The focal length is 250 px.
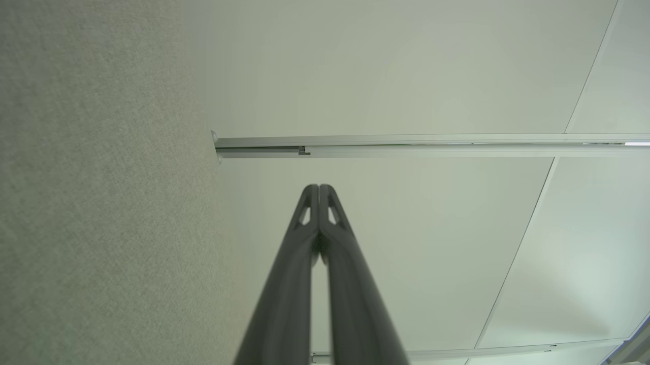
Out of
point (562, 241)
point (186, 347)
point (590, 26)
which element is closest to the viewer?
point (186, 347)

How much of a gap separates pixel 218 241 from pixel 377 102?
50.1 cm

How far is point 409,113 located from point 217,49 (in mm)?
511

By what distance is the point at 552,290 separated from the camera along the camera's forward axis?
2.974ft

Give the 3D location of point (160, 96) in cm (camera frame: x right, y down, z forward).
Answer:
(-15.8, -7.8, 24.0)

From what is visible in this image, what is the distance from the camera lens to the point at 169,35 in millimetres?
259

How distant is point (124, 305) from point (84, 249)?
2.38 inches

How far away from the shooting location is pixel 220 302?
14.18 inches

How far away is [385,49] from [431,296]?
0.869m

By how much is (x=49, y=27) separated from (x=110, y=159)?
0.288 feet

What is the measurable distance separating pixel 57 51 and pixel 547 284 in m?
1.345

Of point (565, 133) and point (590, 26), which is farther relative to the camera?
point (565, 133)

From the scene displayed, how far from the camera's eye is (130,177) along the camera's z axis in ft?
0.648

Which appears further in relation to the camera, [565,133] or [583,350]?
[583,350]

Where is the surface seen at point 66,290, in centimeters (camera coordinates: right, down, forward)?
(-15.6, 7.0, 14.4)

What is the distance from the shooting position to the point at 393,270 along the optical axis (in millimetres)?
882

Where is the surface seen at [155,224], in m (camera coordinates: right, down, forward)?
(-0.152, 0.043, 0.224)

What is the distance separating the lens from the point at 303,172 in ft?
2.419

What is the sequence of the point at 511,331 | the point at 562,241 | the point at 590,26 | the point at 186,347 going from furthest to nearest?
1. the point at 511,331
2. the point at 562,241
3. the point at 590,26
4. the point at 186,347

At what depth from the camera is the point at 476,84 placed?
0.622 metres

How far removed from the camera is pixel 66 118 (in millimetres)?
148

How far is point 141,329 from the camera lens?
7.92 inches

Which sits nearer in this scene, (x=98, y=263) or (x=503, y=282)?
(x=98, y=263)
